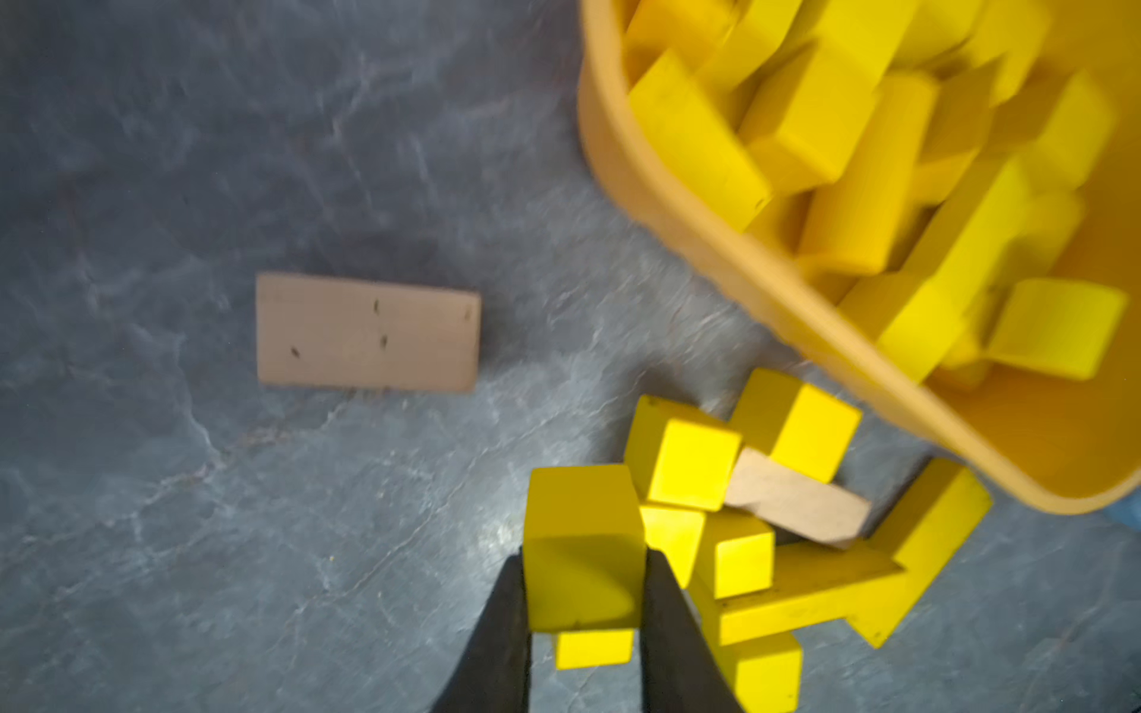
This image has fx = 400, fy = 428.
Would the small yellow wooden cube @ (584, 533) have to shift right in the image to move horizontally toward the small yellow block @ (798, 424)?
yes
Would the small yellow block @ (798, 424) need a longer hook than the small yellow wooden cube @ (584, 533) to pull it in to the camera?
yes
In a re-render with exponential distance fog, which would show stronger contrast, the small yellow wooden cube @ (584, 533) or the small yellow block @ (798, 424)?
the small yellow wooden cube
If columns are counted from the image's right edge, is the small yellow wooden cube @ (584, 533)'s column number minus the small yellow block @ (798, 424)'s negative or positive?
positive
